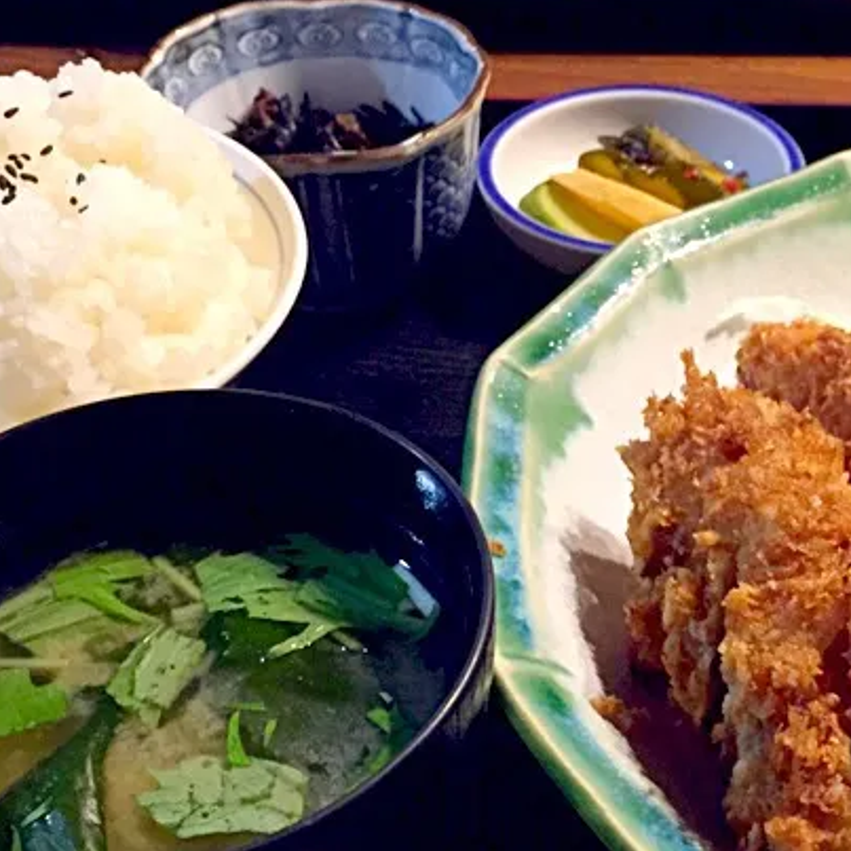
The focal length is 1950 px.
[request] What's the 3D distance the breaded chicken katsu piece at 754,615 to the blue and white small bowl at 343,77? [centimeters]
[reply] 21.1 centimeters.
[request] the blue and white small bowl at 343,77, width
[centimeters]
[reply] 7.2 centimeters.
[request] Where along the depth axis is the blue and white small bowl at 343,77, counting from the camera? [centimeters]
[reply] 46.5 centimeters.
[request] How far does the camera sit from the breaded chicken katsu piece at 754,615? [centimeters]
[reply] 31.6 centimeters.
